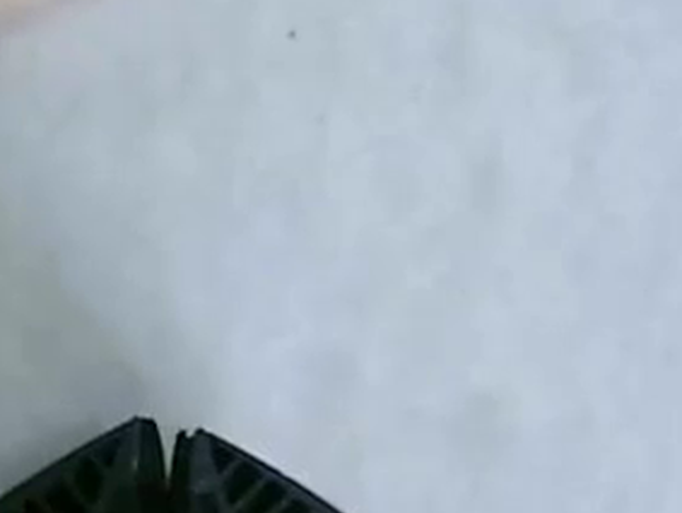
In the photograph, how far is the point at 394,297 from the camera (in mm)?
154

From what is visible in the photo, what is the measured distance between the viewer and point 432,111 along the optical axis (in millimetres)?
156

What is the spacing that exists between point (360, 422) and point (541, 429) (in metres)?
0.029

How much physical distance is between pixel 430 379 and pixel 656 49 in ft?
0.196

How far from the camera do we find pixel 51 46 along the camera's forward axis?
13.7cm

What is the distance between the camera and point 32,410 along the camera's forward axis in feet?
0.447

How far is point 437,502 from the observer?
157 millimetres

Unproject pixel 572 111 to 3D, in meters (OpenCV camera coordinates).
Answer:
(0.033, -0.021, 0.164)

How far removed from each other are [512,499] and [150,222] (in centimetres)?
6.8

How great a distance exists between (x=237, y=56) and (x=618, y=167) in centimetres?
6.0

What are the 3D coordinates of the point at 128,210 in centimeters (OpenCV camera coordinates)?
(-2.8, -0.6, 14.0)

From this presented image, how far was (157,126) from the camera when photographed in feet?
0.464

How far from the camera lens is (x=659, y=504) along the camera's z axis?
0.170 meters

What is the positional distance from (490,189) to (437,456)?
3.9 centimetres

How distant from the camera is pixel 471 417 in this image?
0.159 meters

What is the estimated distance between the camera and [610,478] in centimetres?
16.7

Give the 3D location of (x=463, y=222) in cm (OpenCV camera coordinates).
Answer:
(1.7, -0.5, 15.8)

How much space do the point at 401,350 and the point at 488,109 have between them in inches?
1.44
